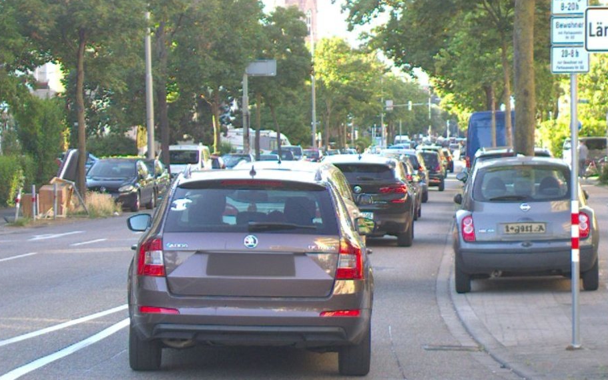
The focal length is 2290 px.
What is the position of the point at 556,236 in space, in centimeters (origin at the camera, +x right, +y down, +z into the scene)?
(281, 51, 2558)

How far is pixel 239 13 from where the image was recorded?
7427cm

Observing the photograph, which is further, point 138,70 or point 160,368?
point 138,70

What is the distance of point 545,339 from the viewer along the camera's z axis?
2002 centimetres

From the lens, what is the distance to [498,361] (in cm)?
1838

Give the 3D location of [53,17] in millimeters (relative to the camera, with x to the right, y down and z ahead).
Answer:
(-6343, -4337, 57875)

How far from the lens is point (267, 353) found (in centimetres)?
1535

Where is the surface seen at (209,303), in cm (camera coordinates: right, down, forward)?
(-63, 75, 1521)

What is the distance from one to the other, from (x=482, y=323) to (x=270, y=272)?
678cm

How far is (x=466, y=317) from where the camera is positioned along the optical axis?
22.9m

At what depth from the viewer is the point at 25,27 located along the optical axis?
5800cm

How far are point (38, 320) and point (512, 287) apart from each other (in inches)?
295

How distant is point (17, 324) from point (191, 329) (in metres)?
5.59

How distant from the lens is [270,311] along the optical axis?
49.6ft

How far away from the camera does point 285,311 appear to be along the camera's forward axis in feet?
49.6

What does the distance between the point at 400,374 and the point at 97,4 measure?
1677 inches

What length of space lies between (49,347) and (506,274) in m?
8.71

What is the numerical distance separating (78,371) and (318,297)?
2239 millimetres

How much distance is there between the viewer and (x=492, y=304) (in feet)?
80.6
